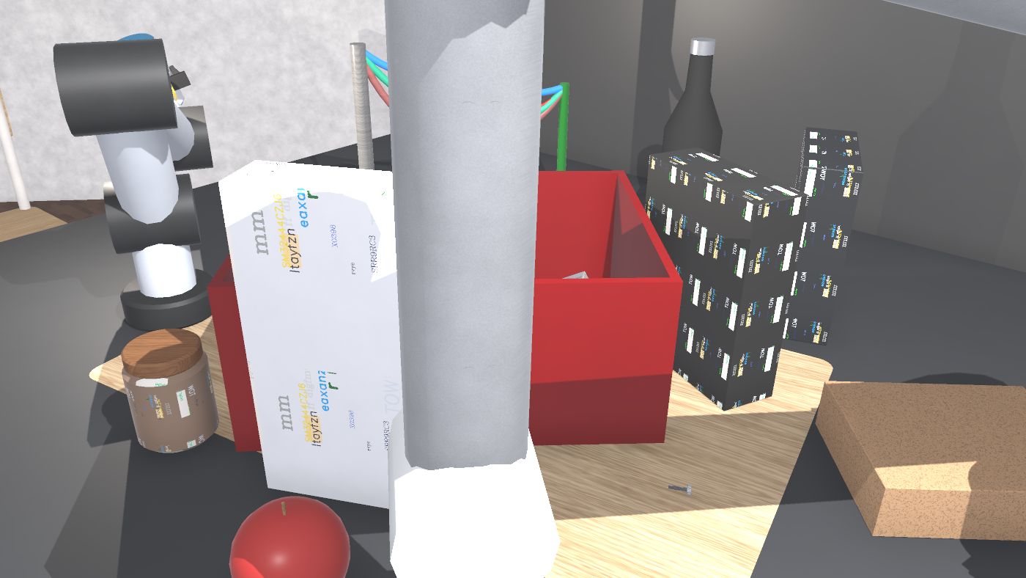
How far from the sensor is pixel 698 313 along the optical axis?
2.670ft

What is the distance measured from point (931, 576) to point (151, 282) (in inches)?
33.01

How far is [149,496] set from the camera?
68.6 centimetres

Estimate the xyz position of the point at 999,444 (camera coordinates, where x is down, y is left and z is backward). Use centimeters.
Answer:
(13.2, -41.3, -68.0)

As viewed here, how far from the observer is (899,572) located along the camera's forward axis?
618mm

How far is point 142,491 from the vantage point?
2.272 ft

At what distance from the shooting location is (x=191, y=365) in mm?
715

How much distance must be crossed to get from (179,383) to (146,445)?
0.253 feet

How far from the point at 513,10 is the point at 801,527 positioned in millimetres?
529

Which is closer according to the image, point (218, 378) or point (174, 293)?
point (218, 378)

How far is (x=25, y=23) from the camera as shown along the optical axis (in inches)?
129.91

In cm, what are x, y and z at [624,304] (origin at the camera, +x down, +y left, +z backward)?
(1.4, -9.6, -69.1)

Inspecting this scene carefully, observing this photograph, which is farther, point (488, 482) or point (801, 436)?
point (801, 436)

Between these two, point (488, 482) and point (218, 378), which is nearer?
point (488, 482)

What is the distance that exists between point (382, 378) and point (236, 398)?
0.593ft

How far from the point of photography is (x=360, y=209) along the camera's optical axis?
0.56 meters

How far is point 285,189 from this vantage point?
1.842 ft

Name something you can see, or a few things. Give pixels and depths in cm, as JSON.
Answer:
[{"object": "box", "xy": [931, 456], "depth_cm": 66.5}]
